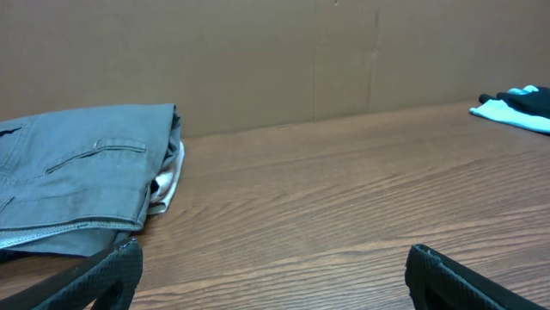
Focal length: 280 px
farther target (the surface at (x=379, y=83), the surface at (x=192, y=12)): the surface at (x=379, y=83)
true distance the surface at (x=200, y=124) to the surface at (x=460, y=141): 0.521 m
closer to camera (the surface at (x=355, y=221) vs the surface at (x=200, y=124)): the surface at (x=355, y=221)
